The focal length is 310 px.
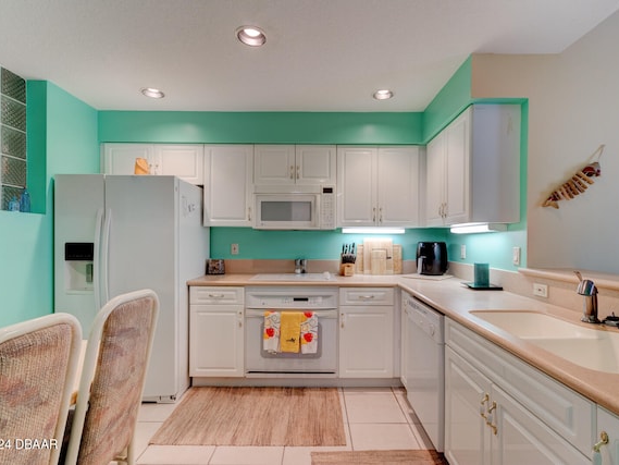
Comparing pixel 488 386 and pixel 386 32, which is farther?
pixel 386 32

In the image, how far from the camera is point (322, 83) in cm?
246

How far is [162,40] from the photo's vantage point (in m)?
1.95

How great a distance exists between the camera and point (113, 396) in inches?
43.3

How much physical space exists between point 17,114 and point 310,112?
7.63ft

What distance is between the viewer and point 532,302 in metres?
1.80

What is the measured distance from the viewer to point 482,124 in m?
2.05

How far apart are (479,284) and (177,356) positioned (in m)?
2.37

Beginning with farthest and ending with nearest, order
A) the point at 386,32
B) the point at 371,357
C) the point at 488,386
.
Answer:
the point at 371,357 > the point at 386,32 > the point at 488,386

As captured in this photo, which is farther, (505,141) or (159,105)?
(159,105)

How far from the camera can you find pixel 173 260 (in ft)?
8.19

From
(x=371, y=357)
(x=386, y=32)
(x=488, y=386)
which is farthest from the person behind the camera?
(x=371, y=357)

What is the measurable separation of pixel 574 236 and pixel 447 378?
4.00ft

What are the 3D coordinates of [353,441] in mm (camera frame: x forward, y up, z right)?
(2005, -1343, 283)

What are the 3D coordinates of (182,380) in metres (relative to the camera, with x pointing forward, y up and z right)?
(2.62, -1.22, -1.05)

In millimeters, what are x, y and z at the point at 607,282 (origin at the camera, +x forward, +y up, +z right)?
(1369, -226, 1347)

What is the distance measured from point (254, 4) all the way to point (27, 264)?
2.37 metres

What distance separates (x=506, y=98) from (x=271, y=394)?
9.16 feet

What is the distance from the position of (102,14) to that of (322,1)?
1187 mm

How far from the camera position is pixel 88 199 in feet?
8.18

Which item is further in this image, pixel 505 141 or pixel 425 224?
pixel 425 224

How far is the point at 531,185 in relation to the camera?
195 centimetres

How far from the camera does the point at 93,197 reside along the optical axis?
2.49 metres
